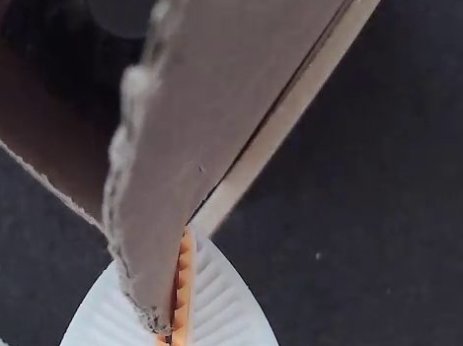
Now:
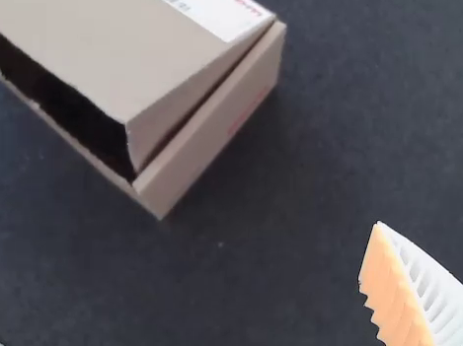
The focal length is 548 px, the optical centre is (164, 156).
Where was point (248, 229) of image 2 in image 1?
[361, 234]
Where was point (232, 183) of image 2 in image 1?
[343, 160]
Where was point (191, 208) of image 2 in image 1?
[276, 196]
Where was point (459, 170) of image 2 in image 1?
out of view
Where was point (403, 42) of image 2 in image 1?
out of view
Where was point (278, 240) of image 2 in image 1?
[403, 252]
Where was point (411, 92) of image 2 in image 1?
out of view
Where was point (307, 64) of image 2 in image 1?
out of view
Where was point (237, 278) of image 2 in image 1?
[338, 304]
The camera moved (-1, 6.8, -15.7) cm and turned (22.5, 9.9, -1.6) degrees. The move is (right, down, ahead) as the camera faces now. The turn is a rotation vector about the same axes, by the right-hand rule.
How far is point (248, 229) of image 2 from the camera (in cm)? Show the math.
Match in image 1: (361, 234)
Lens distortion: too large to triangulate
Depth ≈ 35.2 cm
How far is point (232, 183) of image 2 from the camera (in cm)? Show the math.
Match in image 1: (343, 160)
Lens distortion: too large to triangulate
Depth ≈ 36.2 cm
